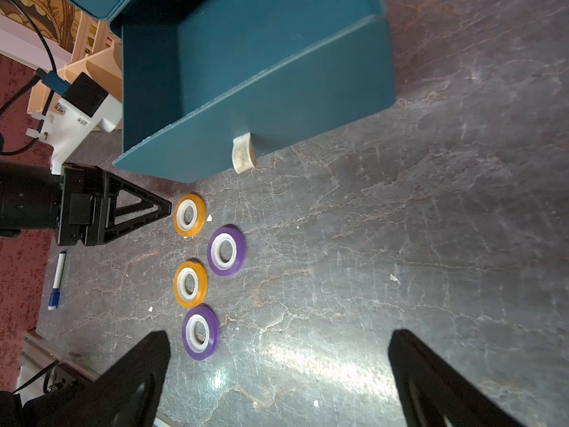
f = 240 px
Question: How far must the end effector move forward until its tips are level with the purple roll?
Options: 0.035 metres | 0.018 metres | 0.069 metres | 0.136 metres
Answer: 0.136 metres

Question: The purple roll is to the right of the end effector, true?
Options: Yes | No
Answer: No

